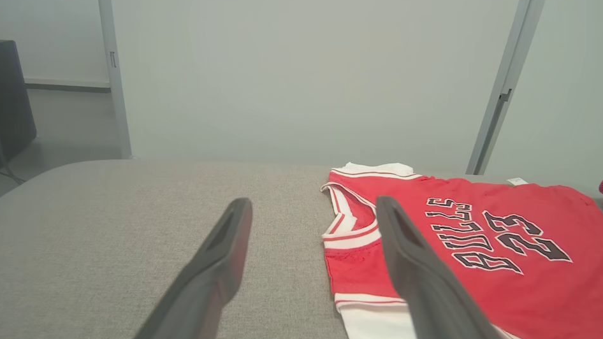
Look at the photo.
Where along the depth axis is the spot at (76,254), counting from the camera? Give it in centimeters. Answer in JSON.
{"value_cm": 30.0}
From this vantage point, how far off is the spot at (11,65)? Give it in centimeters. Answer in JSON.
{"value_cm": 143.4}
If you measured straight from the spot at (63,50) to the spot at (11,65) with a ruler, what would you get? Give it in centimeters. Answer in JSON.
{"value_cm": 149.6}
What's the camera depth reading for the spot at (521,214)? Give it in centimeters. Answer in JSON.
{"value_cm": 41.4}
